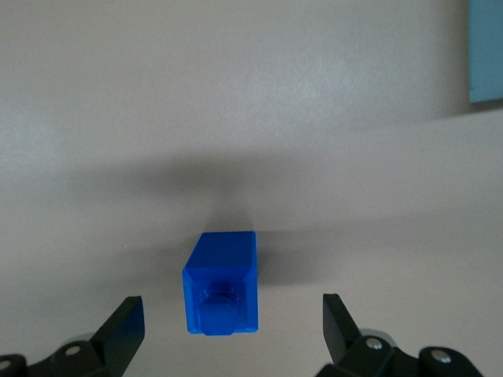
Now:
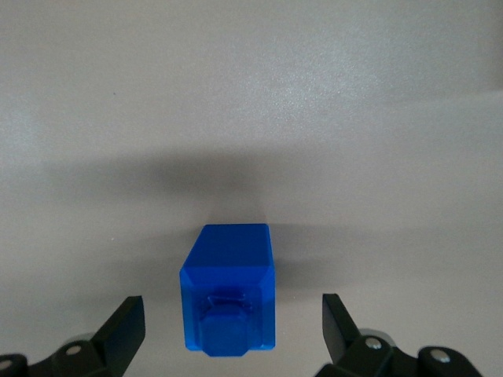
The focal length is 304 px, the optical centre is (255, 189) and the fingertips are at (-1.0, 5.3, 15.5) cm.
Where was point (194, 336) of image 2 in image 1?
[194, 322]
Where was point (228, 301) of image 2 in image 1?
[219, 293]
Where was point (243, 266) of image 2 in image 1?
[231, 266]
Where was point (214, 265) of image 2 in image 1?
[209, 266]
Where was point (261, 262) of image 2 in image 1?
[246, 263]
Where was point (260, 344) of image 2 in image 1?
[245, 327]
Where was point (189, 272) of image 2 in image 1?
[189, 271]
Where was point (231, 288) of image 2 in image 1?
[222, 283]
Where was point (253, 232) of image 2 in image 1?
[242, 237]
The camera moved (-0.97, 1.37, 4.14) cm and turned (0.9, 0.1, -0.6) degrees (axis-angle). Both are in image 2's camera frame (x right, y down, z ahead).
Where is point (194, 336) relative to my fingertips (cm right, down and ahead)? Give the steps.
Match in image 1: (194, 322)
Lens distortion: small
Corrected for the turn = (194, 322) rotated by (-0.9, -0.1, 0.6) degrees = (192, 327)
Parallax in y = 327 - 336 = -9 px, too small to triangulate
Depth by eye ≈ 14.6 cm
Right of the camera = (x - centre x) × depth / focal length = (194 - 255) × 14.6 / 304 = -2.9 cm
Down from the camera = (y - centre y) × depth / focal length = (336 - 189) × 14.6 / 304 = 7.1 cm
Offset = (right, down, depth) - fingertips = (-2.9, 7.1, 14.6) - (-1.0, 5.3, 15.5) = (-1.9, 1.8, -0.9) cm
Between the fingers? maybe
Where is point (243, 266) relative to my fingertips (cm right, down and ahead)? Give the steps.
Match in image 1: (231, 266)
Lens distortion: small
Corrected for the turn = (231, 266) rotated by (-0.9, -0.1, 0.6) degrees = (230, 271)
Parallax in x = 230 - 243 = -13 px
Pixels from centre = 230 - 255 = -25 px
Depth = (focal length × move right - pixels from centre × move ahead) / parallax = (304 × (-0.97) - (-25) × 4.14) / (-13) = (-294.88 - (-103.5)) / (-13) = -191.38 / (-13) = 14.7 cm
Right of the camera = (x - centre x) × depth / focal length = (243 - 255) × 14.7 / 304 = -0.6 cm
Down from the camera = (y - centre y) × depth / focal length = (266 - 189) × 14.7 / 304 = 3.7 cm
Offset = (right, down, depth) - fingertips = (-0.6, 3.7, 14.7) - (-1.0, 5.3, 15.5) = (0.4, -1.6, -0.8) cm
Between the fingers? maybe
